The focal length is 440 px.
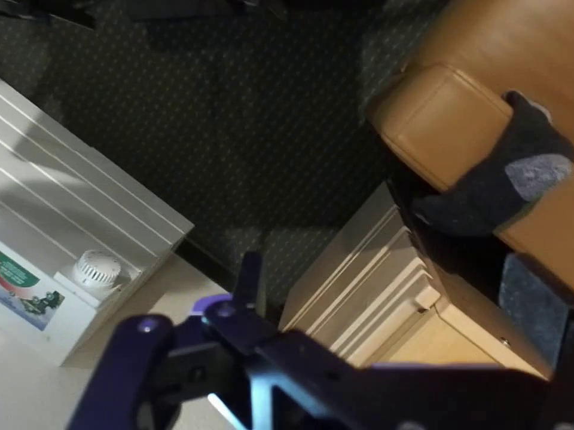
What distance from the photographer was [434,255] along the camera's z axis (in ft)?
2.081

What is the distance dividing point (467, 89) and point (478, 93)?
0.011 m

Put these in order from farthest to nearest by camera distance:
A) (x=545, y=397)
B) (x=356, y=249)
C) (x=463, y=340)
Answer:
(x=356, y=249), (x=463, y=340), (x=545, y=397)

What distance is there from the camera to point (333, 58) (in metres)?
1.147

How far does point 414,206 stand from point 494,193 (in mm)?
115

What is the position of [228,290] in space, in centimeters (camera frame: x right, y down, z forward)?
(-16.9, 22.1, 128.9)

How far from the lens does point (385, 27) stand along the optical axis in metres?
1.111

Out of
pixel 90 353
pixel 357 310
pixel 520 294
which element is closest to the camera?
pixel 520 294

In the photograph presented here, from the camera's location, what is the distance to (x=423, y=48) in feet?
2.561

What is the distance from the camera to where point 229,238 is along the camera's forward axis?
1.320 m

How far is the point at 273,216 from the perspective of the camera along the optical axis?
128.2 cm

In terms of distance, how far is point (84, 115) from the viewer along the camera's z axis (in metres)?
1.289

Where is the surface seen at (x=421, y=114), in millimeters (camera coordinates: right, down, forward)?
(140, -105, 452)

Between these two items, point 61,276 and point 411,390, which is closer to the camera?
point 411,390

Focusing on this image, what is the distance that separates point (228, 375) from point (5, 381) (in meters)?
0.687

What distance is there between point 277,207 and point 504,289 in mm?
1123

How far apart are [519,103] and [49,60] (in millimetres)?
1260

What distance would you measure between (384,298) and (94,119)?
1.058 metres

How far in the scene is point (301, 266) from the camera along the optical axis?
1.311m

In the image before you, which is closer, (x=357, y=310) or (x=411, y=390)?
(x=411, y=390)

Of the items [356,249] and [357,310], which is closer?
[357,310]

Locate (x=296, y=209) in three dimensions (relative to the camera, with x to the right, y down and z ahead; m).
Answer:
(0.027, -0.015, 1.267)

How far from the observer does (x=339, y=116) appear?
118.2cm
